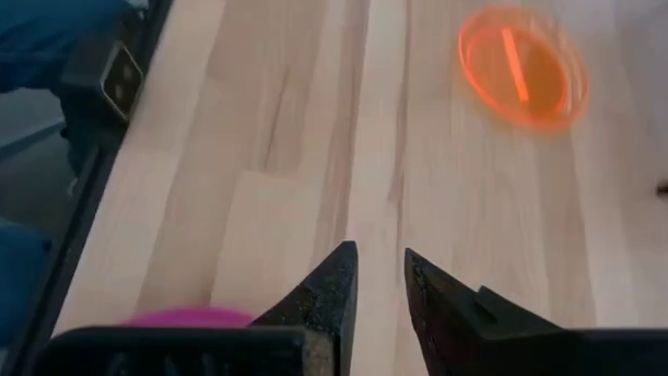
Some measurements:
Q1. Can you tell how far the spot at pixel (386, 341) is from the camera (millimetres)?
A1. 261mm

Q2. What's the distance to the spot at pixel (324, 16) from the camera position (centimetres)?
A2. 35.4cm

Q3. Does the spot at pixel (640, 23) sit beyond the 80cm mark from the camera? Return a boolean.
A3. false

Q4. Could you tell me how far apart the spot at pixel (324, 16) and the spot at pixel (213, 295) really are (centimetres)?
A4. 27.8cm

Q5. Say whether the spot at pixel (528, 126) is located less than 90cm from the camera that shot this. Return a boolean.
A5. true

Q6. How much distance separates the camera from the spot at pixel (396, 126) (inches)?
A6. 12.9in

